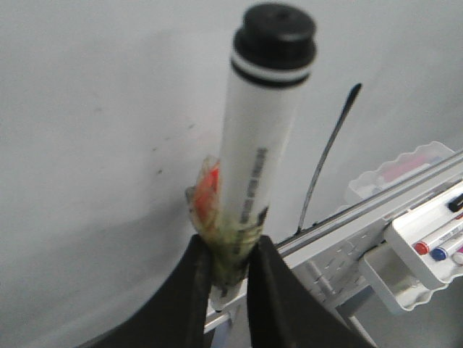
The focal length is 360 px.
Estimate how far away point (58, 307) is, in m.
0.154
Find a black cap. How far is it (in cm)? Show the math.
Position in the image: (273, 38)
Edges: (238, 30), (313, 42)
Size in the image = √((313 − 238)² + (42 − 30)²) = 76 px
Real size ≈ 1.3 cm
Distance = focal length × real size / size in the image = 360 × 1.3 / 76 = 6.2 cm
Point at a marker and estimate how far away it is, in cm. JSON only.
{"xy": [452, 228], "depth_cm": 47.0}
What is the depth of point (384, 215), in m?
0.354
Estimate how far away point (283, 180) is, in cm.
18.5
